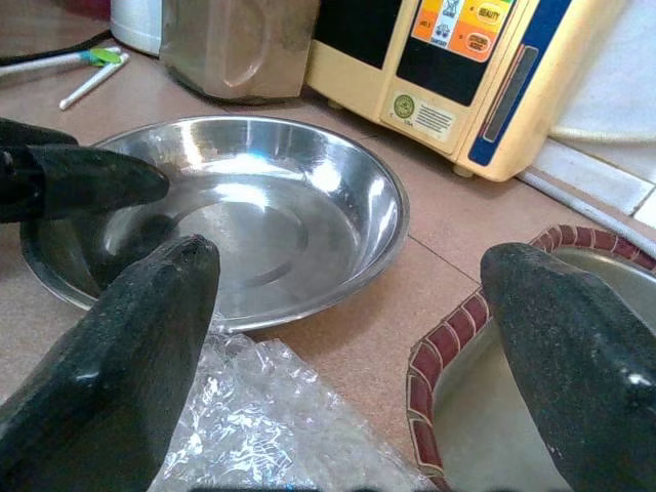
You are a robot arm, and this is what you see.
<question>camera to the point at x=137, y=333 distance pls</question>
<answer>6.1 cm</answer>
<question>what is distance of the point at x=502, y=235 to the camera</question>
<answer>31.0 cm</answer>
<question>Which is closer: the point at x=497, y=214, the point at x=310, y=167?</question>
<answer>the point at x=310, y=167</answer>
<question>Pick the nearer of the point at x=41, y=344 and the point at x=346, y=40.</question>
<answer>the point at x=41, y=344</answer>
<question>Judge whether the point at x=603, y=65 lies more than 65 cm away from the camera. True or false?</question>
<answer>false</answer>
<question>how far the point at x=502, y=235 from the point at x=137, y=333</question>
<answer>29.7 cm</answer>
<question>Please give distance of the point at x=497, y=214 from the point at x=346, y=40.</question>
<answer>20.6 cm</answer>
